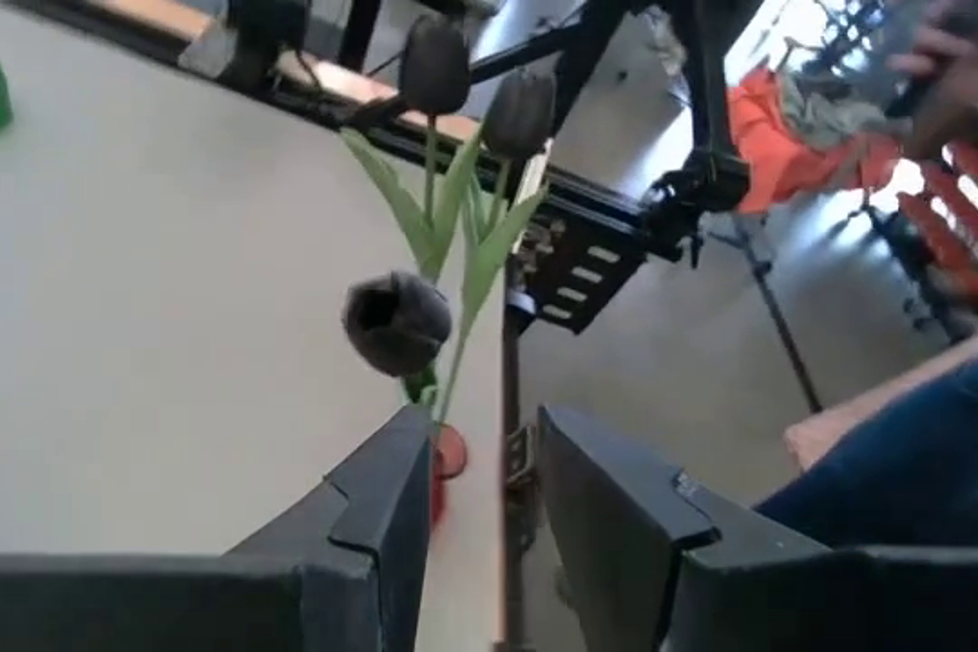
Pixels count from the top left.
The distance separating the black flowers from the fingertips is 2.8 inches.
